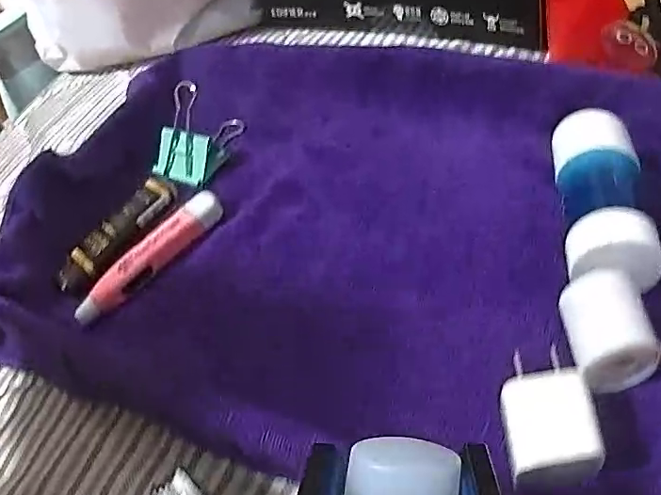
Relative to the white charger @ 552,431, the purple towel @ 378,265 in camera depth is farther.
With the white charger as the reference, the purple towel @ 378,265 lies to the left in the picture.
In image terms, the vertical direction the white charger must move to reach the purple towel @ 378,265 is up.
